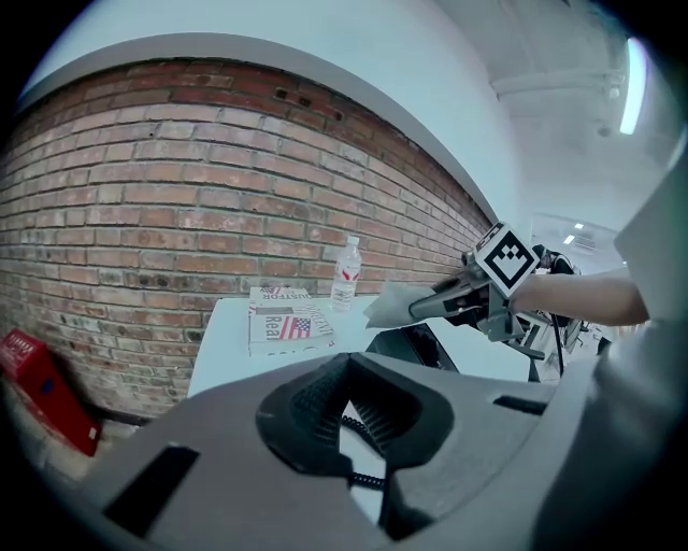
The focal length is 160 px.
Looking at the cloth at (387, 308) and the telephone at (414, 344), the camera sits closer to the telephone.
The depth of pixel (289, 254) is 0.480 m.
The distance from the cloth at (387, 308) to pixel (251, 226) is 0.406 m.
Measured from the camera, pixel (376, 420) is 0.071 m away.
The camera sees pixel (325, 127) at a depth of 0.408 m.
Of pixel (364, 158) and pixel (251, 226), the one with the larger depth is pixel (364, 158).
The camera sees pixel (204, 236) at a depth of 0.347 m.
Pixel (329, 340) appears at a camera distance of 0.323 m.
